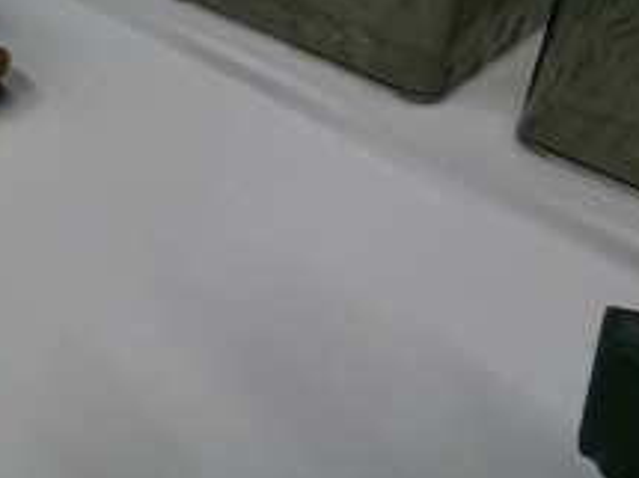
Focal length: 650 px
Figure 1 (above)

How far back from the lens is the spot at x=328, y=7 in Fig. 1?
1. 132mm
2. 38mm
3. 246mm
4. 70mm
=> 3. 246mm
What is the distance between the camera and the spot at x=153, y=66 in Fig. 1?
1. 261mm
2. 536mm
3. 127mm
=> 1. 261mm
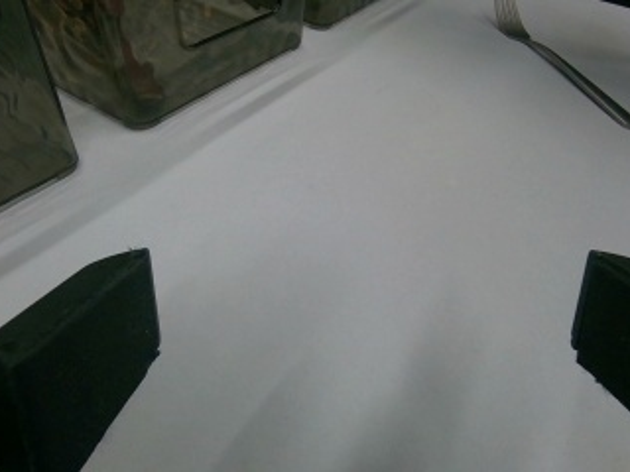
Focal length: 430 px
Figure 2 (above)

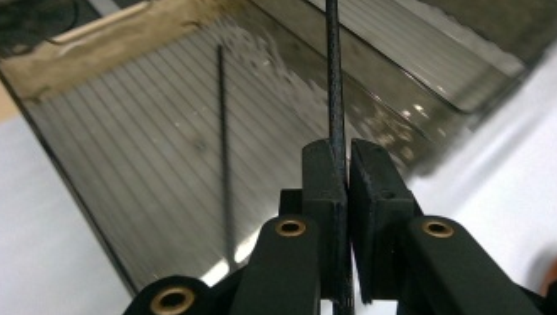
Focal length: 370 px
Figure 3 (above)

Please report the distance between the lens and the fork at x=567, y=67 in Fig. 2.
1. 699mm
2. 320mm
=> 2. 320mm
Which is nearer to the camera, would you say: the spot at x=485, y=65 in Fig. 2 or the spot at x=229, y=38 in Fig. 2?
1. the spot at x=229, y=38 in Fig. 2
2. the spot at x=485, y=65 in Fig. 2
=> 1. the spot at x=229, y=38 in Fig. 2
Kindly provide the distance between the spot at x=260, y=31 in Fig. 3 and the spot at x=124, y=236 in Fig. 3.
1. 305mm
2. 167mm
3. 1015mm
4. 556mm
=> 2. 167mm
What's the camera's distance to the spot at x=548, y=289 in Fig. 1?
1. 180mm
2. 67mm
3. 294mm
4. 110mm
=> 1. 180mm
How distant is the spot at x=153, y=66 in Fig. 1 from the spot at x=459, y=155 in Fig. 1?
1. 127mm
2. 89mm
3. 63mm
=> 1. 127mm
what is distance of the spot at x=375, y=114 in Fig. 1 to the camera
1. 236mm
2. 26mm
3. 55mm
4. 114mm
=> 1. 236mm
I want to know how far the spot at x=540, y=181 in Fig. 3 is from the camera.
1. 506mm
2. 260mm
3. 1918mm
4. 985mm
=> 2. 260mm
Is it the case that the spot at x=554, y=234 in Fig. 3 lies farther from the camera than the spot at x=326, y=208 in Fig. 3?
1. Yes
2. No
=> 1. Yes
